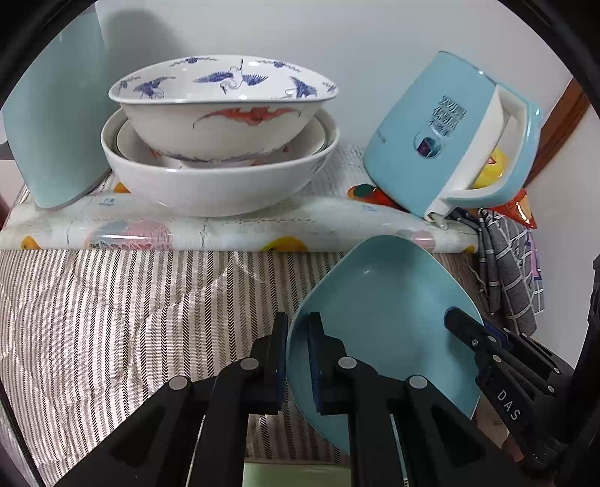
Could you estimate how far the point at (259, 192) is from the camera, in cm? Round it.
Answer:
13 centimeters
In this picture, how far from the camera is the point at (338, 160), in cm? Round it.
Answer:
27 centimeters
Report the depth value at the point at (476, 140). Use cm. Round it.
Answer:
15 centimeters
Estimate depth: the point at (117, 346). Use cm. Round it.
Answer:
12 centimeters
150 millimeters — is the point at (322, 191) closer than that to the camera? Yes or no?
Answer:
No
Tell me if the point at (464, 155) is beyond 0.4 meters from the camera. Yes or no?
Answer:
No
